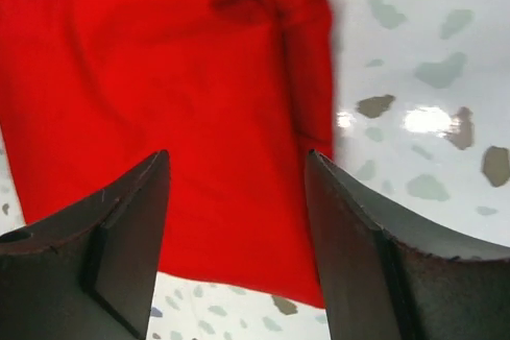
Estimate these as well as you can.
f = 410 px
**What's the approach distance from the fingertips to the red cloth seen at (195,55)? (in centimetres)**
8.0cm or so.

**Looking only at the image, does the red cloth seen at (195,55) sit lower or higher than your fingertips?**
The red cloth seen at (195,55) is higher in the image.

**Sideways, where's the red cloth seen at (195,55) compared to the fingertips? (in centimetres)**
For the red cloth seen at (195,55): 2.2cm left.

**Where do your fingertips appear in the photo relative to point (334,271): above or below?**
The fingertips appear above point (334,271) in the photo.

